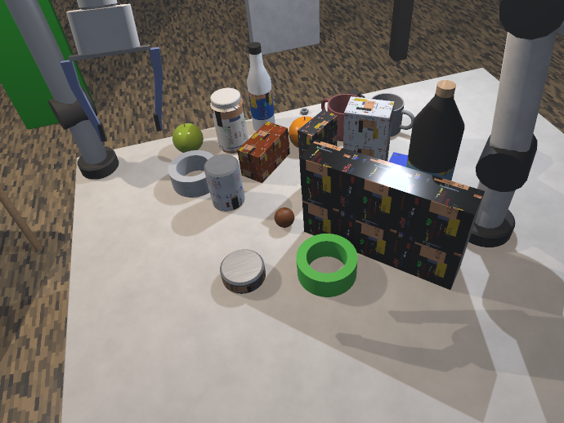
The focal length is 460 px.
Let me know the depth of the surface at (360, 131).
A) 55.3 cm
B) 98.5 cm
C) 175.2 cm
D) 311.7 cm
B

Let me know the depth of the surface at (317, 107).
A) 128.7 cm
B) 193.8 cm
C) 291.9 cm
A

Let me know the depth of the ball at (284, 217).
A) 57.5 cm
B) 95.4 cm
B

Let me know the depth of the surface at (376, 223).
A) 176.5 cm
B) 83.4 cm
B

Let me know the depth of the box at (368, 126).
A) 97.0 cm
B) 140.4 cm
A

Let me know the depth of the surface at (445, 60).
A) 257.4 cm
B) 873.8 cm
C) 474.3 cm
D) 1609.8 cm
A

